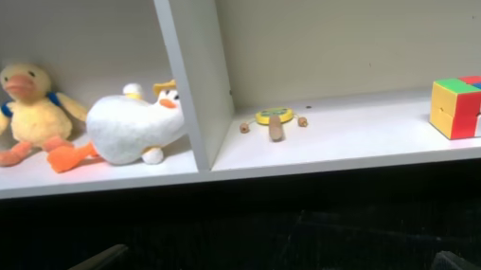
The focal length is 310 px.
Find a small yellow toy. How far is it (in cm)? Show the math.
Position in the image: (36, 117)
Opposite edges: (25, 157), (48, 76)
Size in pixels = √((48 − 25)² + (157 − 76)²) = 84 px
True size ≈ 11.1 cm
Depth = focal length × true size / size in pixels = 310 × 11.1 / 84 = 41.0 cm
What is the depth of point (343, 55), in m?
0.455
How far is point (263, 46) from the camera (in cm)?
44.7
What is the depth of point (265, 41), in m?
0.443
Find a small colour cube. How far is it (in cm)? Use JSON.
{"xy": [468, 98], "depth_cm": 30.1}
